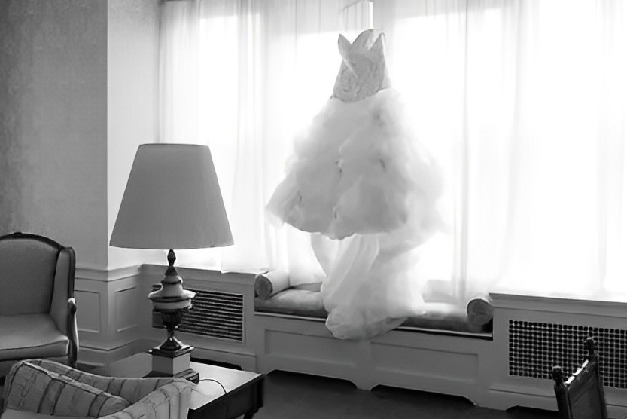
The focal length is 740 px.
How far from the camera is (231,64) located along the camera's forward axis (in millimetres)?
5017

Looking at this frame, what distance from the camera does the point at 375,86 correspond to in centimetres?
430

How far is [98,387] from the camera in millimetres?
1982

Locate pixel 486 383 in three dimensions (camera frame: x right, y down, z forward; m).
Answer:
(0.93, 0.92, 4.03)

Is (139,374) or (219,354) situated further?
(219,354)

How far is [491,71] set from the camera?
4249mm

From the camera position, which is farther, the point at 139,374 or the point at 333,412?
the point at 333,412

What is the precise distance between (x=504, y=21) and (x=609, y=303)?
166 centimetres

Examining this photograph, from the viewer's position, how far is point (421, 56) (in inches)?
174

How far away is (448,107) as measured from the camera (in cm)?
436

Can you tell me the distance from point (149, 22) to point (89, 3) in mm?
456

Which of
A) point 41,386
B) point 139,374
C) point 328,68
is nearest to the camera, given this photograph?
point 41,386

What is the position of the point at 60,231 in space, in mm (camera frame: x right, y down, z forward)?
(-1699, 145, 5030)

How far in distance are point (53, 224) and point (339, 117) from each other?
2157 millimetres

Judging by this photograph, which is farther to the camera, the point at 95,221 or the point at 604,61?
the point at 95,221

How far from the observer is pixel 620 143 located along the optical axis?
12.9ft

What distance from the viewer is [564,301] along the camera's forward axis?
3.84 meters

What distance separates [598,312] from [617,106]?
110 cm

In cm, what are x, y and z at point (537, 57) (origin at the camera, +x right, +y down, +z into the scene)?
(126, -85, 411)

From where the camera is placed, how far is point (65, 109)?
4.95 metres

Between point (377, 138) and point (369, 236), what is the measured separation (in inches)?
21.9

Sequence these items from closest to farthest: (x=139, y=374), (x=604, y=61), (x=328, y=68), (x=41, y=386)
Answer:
(x=41, y=386), (x=139, y=374), (x=604, y=61), (x=328, y=68)

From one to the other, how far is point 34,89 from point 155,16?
3.17ft
